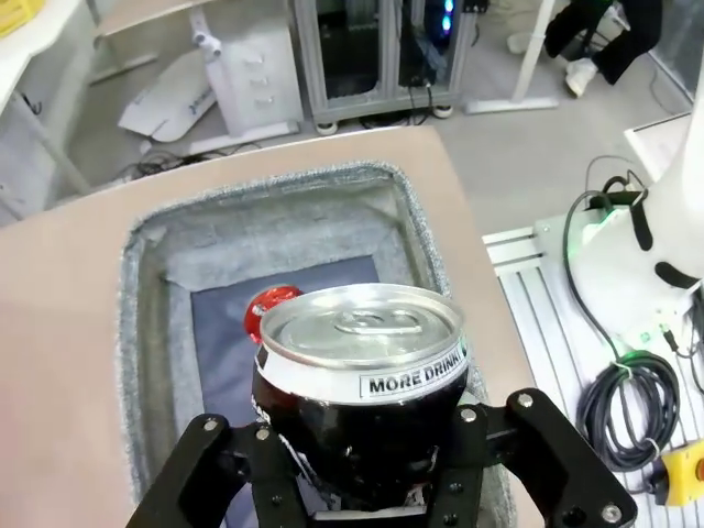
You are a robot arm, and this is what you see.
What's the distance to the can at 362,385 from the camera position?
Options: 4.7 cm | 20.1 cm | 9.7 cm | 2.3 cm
9.7 cm
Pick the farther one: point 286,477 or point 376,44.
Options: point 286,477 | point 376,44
point 376,44
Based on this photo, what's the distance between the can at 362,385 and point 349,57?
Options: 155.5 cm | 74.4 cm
155.5 cm
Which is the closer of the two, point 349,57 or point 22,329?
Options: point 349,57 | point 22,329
point 22,329
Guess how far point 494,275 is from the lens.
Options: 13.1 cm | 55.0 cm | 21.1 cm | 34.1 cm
34.1 cm
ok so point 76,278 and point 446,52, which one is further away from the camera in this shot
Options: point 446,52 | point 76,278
point 446,52
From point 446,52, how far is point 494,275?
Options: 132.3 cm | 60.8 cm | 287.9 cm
132.3 cm
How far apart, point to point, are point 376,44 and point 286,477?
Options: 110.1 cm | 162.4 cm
162.4 cm
